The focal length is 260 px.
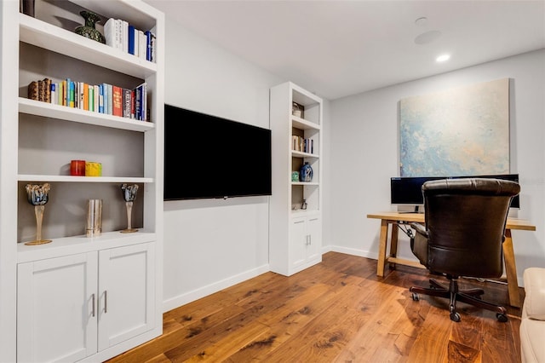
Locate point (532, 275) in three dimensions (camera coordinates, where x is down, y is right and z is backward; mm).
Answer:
(474, 1312, -1296)

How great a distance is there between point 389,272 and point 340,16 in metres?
2.88

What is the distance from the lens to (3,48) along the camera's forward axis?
48.9 inches

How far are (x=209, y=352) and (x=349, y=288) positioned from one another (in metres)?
1.59

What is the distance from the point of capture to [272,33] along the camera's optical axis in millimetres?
2477

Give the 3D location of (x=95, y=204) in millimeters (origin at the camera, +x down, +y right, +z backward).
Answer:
(153, -1153, -1677)

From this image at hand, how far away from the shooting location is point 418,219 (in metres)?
2.72

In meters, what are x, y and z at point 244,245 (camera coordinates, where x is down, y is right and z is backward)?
(0.74, -0.32, -2.95)

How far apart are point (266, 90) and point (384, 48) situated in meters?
1.39

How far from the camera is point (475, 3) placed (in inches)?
80.4

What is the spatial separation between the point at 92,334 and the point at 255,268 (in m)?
1.76

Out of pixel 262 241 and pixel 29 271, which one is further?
pixel 262 241

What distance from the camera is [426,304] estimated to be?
2.33 metres

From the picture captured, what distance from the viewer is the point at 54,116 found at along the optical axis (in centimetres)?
160

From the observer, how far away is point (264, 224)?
3.20 meters

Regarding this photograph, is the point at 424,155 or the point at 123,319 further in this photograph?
the point at 424,155

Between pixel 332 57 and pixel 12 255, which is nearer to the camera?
pixel 12 255

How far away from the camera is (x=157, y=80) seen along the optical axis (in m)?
1.85

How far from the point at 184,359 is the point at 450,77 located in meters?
4.06

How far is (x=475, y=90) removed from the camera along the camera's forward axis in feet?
10.0

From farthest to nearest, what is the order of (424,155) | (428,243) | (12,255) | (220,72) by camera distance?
(424,155) > (220,72) > (428,243) > (12,255)

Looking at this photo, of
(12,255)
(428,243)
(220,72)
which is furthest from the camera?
(220,72)

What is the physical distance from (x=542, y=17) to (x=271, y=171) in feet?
9.31
